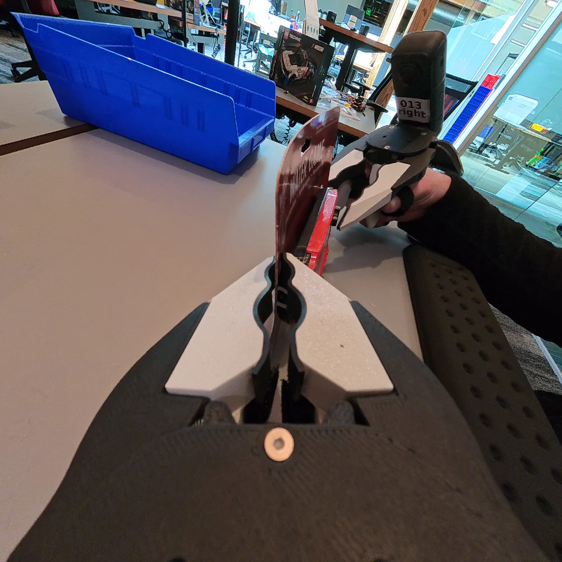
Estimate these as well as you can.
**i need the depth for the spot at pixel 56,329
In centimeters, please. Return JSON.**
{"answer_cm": 16.3}

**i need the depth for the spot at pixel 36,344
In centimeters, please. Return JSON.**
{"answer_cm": 15.5}

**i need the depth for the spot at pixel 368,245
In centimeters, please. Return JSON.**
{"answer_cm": 34.7}

